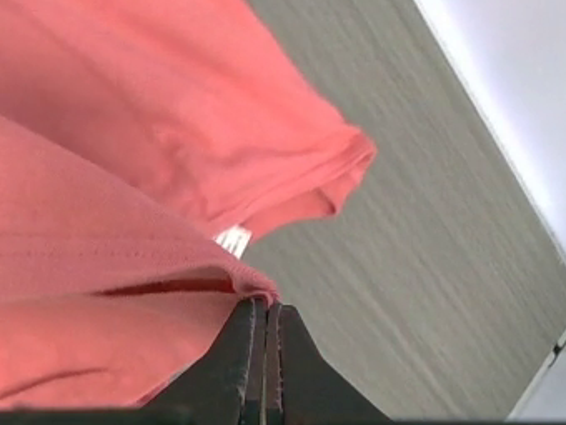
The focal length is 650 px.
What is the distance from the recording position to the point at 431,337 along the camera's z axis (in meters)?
0.43

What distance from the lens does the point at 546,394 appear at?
51.4 cm

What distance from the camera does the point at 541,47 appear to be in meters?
0.39

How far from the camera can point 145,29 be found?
319 mm

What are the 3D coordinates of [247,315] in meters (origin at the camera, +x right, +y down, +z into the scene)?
(-0.007, 0.021, 0.131)

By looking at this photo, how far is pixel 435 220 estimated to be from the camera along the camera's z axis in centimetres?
42.4

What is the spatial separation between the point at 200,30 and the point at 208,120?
4.6 centimetres

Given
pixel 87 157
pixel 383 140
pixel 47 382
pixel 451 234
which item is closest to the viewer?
pixel 47 382

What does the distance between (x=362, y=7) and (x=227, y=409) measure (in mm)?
342

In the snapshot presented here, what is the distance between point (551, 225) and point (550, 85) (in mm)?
126

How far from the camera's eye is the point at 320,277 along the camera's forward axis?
1.243 feet

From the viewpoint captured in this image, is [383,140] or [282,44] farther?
[383,140]

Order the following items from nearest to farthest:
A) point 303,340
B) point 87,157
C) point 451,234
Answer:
point 303,340, point 87,157, point 451,234

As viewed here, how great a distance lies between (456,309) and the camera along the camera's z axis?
1.438 feet

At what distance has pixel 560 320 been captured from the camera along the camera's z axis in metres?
0.50

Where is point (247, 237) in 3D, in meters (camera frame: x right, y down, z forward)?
(-0.019, 0.014, 0.349)

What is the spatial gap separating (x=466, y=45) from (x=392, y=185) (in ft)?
0.35

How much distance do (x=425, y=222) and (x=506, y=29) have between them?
0.418ft

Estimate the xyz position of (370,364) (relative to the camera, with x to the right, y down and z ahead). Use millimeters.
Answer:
(54, 94, 401)

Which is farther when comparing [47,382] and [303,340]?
[47,382]

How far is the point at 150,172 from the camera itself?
1.037 ft

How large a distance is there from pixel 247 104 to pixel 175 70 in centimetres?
4.2

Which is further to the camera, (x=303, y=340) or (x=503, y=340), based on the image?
(x=503, y=340)
